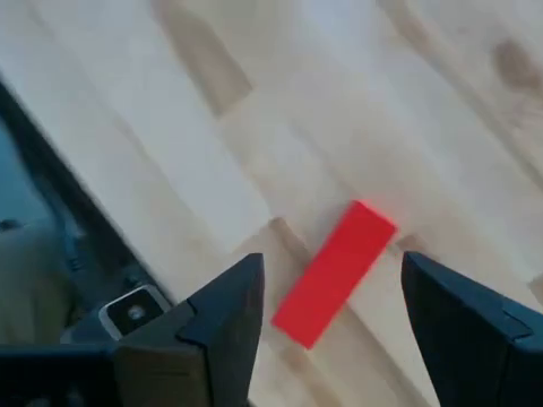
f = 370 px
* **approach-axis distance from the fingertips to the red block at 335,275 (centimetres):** 8.8
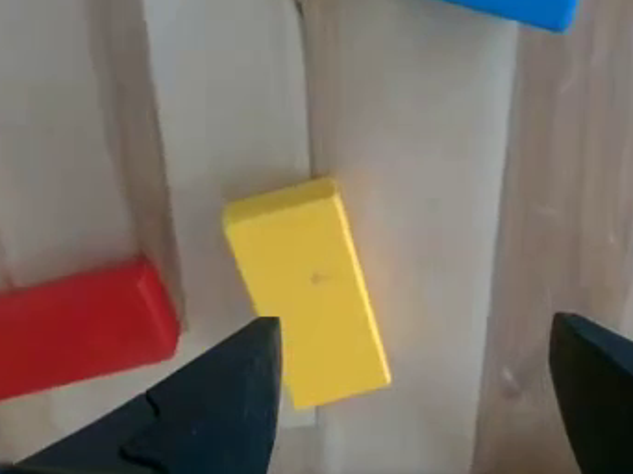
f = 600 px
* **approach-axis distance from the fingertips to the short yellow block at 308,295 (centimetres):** 4.5
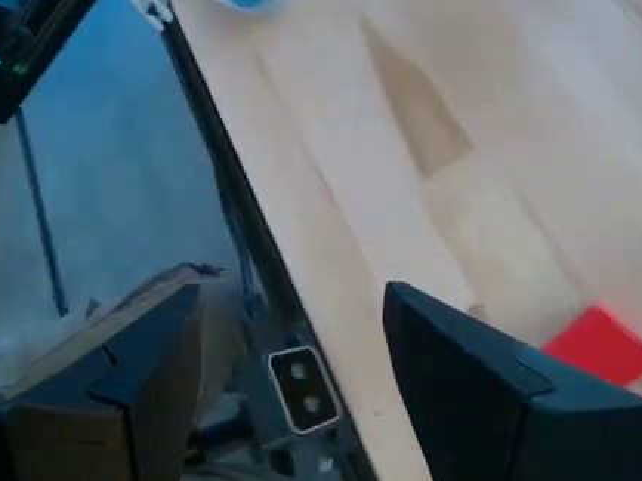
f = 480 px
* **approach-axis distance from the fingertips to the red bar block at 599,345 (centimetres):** 7.2
